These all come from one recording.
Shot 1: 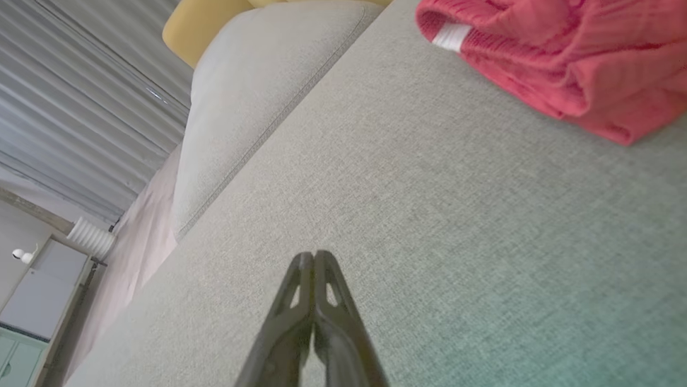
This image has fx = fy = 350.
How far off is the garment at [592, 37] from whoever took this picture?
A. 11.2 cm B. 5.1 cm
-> A
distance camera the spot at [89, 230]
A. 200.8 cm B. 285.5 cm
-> B
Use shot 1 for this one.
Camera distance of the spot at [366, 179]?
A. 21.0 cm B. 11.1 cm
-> A
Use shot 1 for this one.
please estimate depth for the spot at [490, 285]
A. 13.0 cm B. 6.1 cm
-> A
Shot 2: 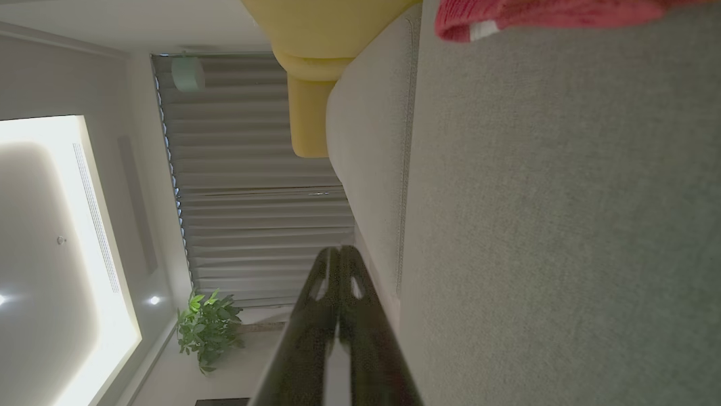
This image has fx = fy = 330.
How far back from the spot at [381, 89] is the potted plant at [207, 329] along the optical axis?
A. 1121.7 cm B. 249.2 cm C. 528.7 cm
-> B
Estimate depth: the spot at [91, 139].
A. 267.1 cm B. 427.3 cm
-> A
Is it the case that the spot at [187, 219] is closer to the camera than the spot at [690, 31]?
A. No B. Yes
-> A
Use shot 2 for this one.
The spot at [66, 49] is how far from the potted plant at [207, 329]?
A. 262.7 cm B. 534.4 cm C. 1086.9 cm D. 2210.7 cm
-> A
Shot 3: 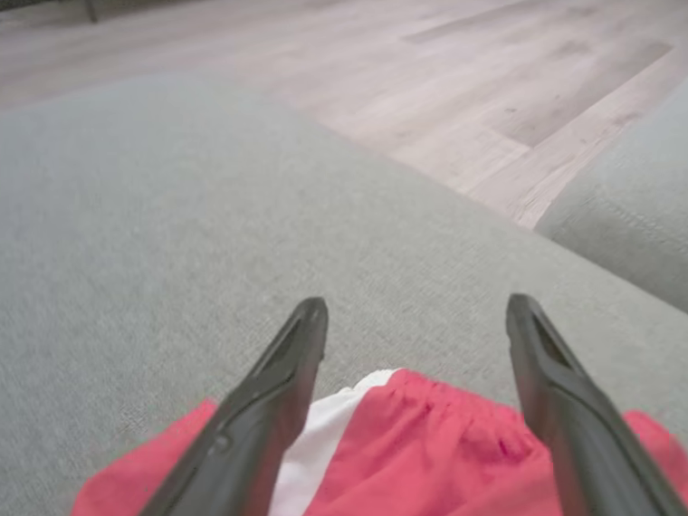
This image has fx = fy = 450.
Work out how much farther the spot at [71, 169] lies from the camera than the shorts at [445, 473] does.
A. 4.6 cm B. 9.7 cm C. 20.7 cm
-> C
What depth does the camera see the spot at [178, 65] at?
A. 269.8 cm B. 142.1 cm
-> B
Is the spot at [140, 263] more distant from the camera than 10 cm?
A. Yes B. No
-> A
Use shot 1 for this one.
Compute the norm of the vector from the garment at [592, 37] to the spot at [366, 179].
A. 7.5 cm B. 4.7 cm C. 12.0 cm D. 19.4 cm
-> C
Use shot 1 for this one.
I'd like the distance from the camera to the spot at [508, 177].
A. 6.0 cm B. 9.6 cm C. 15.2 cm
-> C
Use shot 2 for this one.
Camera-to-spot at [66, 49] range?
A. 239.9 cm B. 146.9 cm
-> A
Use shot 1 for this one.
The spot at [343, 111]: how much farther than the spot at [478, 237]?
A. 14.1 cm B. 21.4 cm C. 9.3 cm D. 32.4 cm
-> A
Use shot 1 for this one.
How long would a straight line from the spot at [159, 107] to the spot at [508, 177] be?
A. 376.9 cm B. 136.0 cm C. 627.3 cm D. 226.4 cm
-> A
